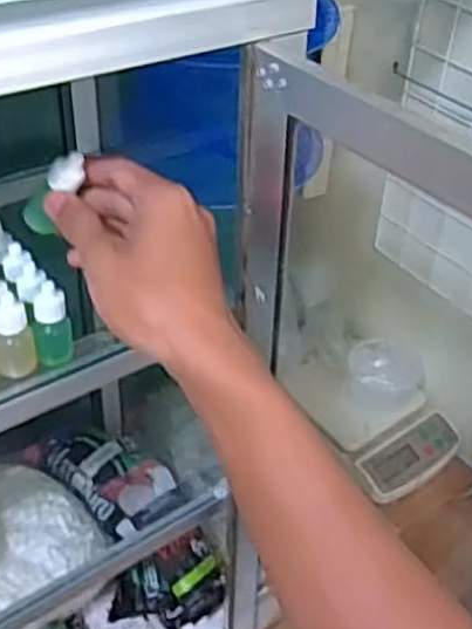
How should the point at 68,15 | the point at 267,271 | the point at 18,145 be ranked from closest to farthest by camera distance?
the point at 68,15 → the point at 267,271 → the point at 18,145

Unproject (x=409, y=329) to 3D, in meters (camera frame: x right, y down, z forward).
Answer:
(0.229, 0.020, 1.048)

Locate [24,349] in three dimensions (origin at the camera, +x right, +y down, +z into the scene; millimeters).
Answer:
(-129, 20, 507)

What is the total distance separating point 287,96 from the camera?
1.349 feet

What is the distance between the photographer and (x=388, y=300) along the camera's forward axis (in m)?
1.053

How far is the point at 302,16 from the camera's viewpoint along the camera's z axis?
0.424m

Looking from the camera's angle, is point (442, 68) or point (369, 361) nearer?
point (442, 68)

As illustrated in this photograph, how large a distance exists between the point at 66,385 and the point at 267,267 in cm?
14.6

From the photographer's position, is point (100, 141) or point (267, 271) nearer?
point (267, 271)

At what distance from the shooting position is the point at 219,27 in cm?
40.5

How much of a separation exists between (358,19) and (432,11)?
10.3cm

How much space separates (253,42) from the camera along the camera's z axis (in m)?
0.417

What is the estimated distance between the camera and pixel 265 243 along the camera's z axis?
48.4 cm

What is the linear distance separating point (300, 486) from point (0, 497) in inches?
17.84

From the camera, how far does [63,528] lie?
790 millimetres

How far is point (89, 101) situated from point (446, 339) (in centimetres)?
54.6

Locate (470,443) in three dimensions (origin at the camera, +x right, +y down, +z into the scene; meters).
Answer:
(0.304, 0.167, 1.035)

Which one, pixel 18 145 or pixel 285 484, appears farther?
pixel 18 145

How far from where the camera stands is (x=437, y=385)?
1043 mm

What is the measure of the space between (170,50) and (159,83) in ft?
0.952

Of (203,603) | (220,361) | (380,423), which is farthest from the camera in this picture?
(380,423)

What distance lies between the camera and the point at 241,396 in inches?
16.20

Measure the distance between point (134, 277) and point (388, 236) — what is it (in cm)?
62.8
